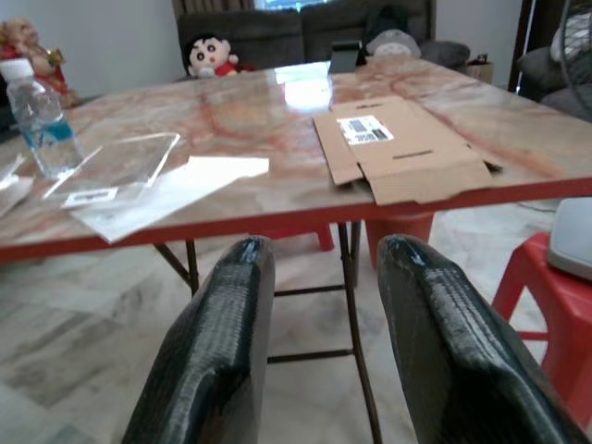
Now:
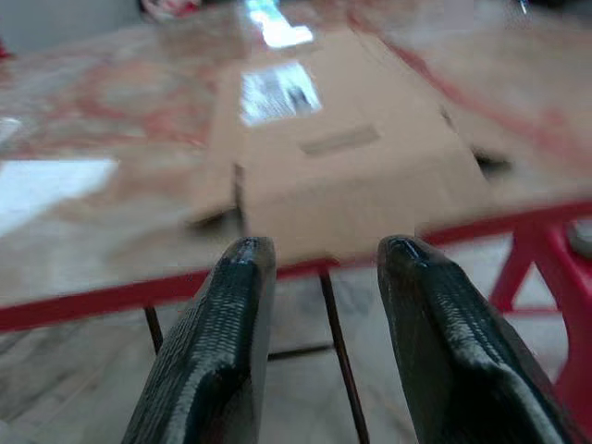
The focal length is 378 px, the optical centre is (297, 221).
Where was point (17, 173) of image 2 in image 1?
[197, 163]
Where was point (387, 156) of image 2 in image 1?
[440, 161]
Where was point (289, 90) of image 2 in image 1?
[371, 128]
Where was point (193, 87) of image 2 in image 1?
[292, 124]
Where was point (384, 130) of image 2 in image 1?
[436, 150]
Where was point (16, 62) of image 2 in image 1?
[113, 97]
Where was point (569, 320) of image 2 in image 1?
[547, 319]
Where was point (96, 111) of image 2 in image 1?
[225, 133]
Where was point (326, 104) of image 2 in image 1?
[398, 137]
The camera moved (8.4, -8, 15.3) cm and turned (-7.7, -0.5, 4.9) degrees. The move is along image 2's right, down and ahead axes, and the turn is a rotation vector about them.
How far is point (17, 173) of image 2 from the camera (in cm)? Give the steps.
In image 1: (197, 163)
Lens distortion: small
Without the rotation = (197, 163) rotated by (7.7, 0.5, -4.9) degrees = (191, 119)
Shift in x = 191 - 17 = 174 px
Pixels from centre = 191 - 297 = -106 px
Depth = (focal length · move right - pixels from centre · move ahead) / shift = (378 · 8.4 - (-106) · 15.3) / 174 = (3175.2 - (-1621.8)) / 174 = 4797 / 174 = 27.6 cm
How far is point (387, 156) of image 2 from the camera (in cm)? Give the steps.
In image 1: (440, 161)
Lens distortion: small
Without the rotation = (440, 161) rotated by (7.7, 0.5, -4.9) degrees = (441, 94)
Shift in y = 94 - 156 = -62 px
Pixels from centre = 94 - 221 = -127 px
Depth = (focal length · move down - pixels from centre · move ahead) / shift = (378 · (-8) - (-127) · 15.3) / (-62) = (-3024 - (-1943.1)) / (-62) = -1080.9 / (-62) = 17.4 cm
